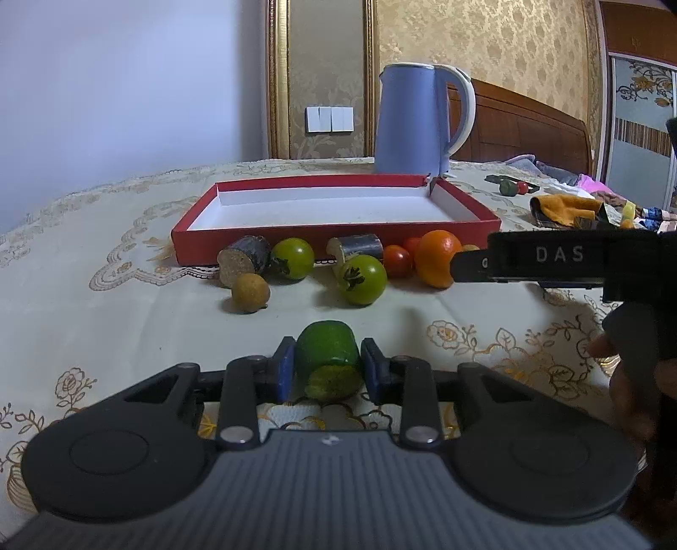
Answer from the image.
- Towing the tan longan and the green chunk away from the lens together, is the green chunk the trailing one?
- Yes.
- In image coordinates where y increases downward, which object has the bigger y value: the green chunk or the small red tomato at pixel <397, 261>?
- The green chunk.
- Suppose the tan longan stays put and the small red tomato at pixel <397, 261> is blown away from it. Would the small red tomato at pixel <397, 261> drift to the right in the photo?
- Yes.
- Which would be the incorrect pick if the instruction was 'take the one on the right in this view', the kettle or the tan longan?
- The tan longan.
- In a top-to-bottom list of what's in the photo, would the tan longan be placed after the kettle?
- Yes.
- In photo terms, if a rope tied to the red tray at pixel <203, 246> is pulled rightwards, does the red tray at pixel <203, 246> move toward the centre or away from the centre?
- Toward the centre.
